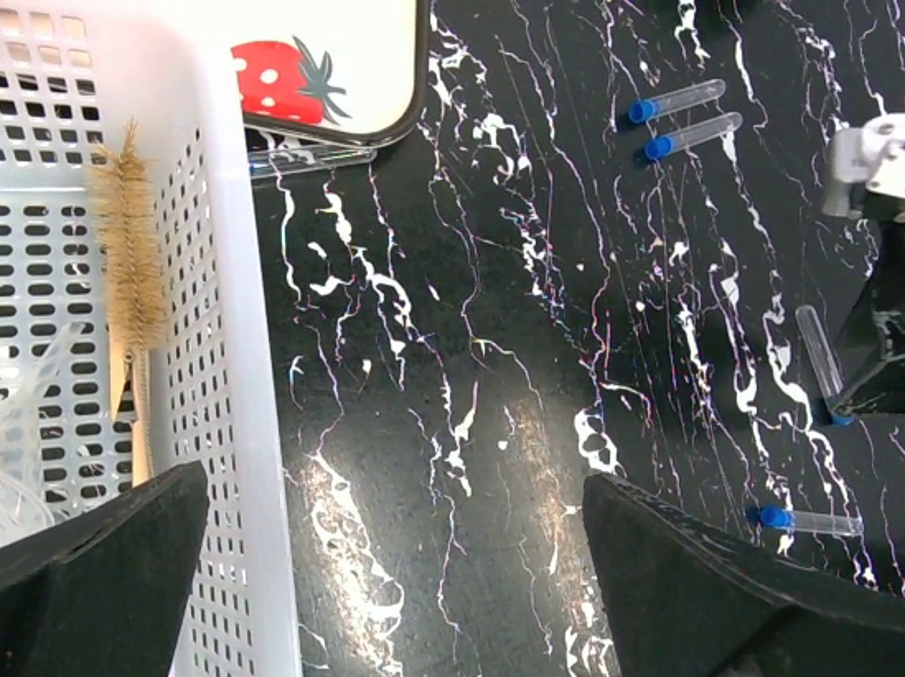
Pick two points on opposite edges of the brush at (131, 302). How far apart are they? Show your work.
Physical size ~ 2.6 cm
Edges: (108, 305), (165, 300)
Apparent size = sqrt((165 - 108)**2 + (305 - 300)**2) = 57 px
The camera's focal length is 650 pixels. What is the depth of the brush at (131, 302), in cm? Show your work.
Distance = focal length * physical size / apparent size = 650 * 2.6 / 57 = 29.6 cm
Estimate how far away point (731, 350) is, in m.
0.435
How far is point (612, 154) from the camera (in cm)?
42.3
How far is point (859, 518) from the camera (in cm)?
45.5
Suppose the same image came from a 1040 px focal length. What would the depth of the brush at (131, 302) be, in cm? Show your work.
Distance = focal length * physical size / apparent size = 1040 * 2.6 / 57 = 47.4 cm
